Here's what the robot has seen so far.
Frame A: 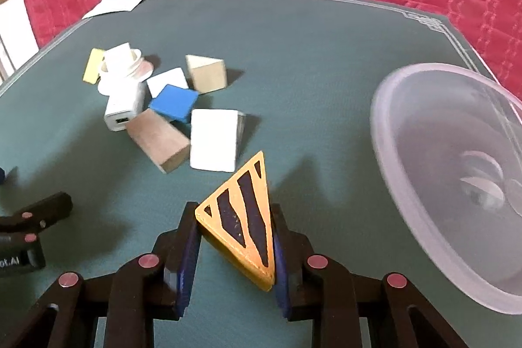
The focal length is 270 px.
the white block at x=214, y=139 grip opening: 35 millimetres.
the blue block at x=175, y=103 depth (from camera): 208 millimetres.
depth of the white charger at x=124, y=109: 211 millimetres.
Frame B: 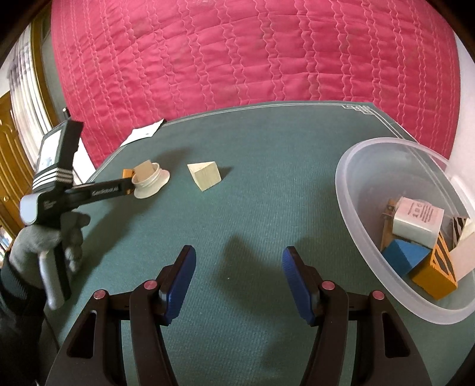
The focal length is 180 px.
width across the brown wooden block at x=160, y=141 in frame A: 29 millimetres.
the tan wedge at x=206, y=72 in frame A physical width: 34 millimetres.
